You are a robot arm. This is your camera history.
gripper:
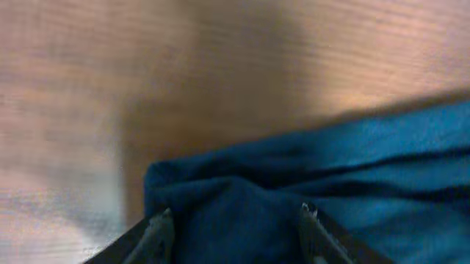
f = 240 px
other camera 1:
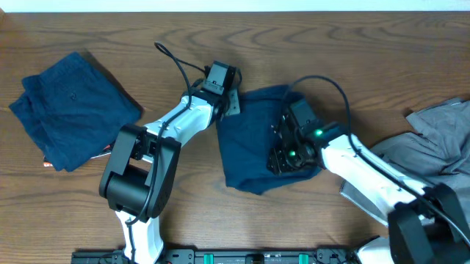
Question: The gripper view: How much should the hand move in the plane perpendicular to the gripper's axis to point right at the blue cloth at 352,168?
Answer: 2.4 in right, 0.1 in up

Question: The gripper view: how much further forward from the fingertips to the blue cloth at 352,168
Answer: 1.2 in

